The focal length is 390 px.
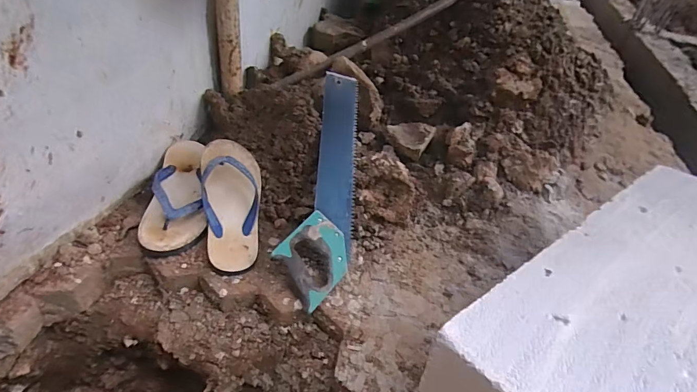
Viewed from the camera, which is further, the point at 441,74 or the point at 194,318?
the point at 441,74

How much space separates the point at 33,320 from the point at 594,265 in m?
0.752

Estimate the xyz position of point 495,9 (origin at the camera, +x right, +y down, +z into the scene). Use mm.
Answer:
(379, -485, 1046)

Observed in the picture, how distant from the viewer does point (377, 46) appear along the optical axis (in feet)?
3.683

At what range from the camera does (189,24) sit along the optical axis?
724mm

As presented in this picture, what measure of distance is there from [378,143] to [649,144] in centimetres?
88.7

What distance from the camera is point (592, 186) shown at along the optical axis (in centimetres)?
101.5

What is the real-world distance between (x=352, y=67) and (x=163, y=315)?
0.681 metres

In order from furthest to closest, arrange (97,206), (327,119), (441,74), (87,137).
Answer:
1. (441,74)
2. (327,119)
3. (97,206)
4. (87,137)

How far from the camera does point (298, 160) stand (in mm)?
758

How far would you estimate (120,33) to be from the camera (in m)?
0.588

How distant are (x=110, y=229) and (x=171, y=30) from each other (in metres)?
0.365

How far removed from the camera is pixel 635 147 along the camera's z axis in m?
1.226

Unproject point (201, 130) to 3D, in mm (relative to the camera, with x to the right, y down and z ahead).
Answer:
(-327, -144, 848)

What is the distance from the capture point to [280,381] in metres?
0.592

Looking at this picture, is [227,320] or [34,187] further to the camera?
[227,320]

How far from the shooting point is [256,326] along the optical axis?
615 mm

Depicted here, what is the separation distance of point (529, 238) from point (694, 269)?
30.8cm

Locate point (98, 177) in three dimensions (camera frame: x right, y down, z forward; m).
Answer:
(-0.414, -0.030, 0.621)

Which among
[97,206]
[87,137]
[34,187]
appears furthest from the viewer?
[97,206]

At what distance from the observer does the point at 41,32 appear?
47.1cm

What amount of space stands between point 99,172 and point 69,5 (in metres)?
0.248
